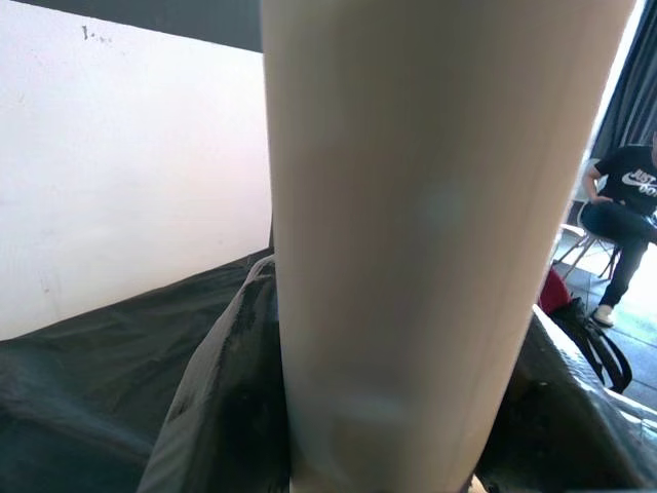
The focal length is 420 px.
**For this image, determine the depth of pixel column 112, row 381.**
~41.7 cm.

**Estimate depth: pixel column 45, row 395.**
~38.4 cm.

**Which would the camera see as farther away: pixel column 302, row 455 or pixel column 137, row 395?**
Pixel column 137, row 395.

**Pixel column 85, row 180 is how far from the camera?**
~47.2 cm.

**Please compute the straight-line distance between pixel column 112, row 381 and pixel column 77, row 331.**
~11.2 cm.

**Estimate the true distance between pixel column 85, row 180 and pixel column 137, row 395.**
~24.8 cm.

